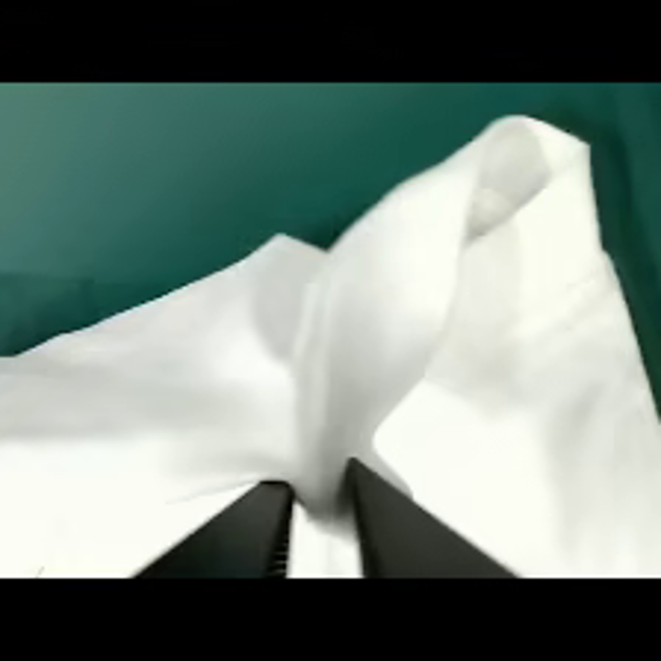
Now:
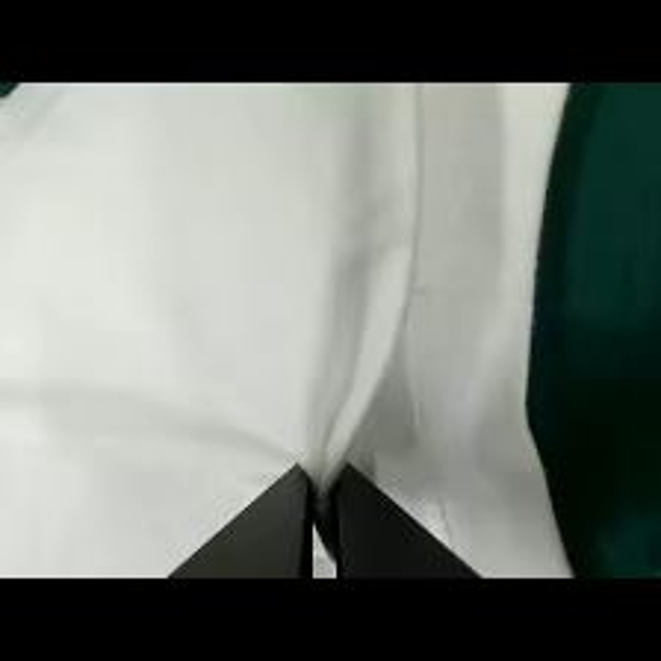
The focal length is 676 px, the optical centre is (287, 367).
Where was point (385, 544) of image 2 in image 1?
on the gripper
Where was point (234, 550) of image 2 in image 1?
on the gripper
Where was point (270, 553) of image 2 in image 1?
on the gripper
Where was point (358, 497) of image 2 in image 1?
on the gripper
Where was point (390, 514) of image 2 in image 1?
on the gripper
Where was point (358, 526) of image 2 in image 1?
on the gripper
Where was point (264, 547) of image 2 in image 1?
on the gripper
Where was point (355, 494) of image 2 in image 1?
on the gripper
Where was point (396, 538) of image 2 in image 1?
on the gripper
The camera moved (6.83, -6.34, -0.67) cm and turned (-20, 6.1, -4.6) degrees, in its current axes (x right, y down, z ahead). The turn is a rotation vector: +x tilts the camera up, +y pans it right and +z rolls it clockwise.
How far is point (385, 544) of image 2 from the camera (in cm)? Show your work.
Same point in image 1: it moves with the camera, so can't triangulate
Depth: about 13.8 cm
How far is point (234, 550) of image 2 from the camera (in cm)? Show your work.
Same point in image 1: it moves with the camera, so can't triangulate
Depth: about 13.6 cm
